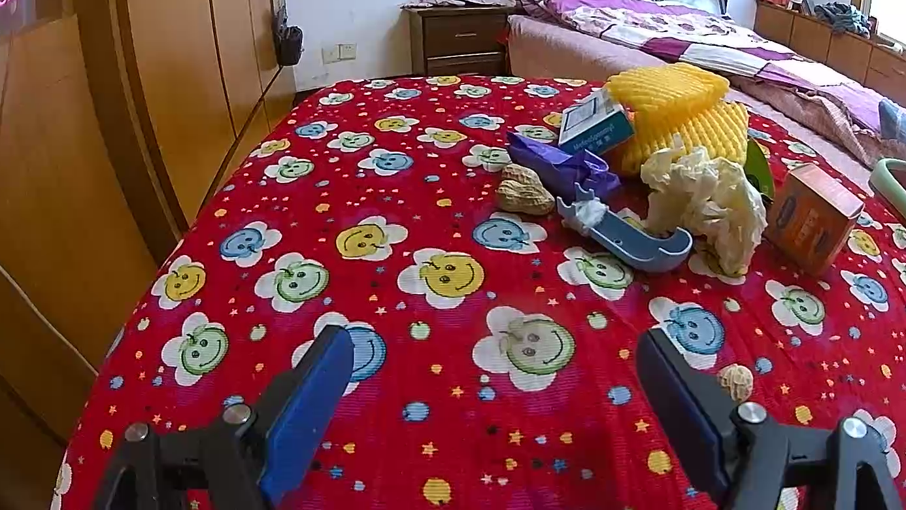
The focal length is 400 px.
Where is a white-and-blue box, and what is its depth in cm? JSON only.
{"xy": [597, 124], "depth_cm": 24.2}
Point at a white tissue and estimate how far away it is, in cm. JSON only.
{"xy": [703, 195], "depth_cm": 17.3}
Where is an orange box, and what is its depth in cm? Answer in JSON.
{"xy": [812, 218], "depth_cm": 17.2}
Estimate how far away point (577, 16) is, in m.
1.515
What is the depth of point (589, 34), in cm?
144.8
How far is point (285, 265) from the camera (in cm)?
18.3
